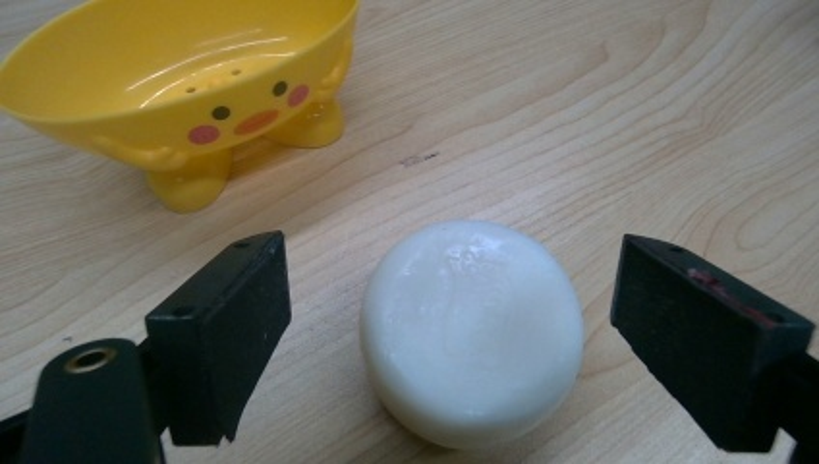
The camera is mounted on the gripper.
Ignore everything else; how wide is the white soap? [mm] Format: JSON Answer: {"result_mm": 61}
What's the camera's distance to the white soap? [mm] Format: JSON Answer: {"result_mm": 113}
